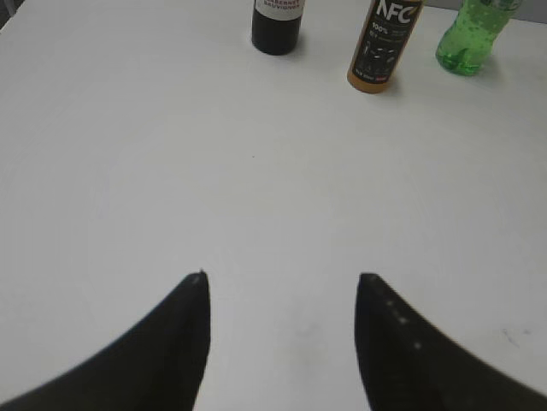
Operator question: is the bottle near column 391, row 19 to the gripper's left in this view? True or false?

false

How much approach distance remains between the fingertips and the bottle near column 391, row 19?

37.2 centimeters

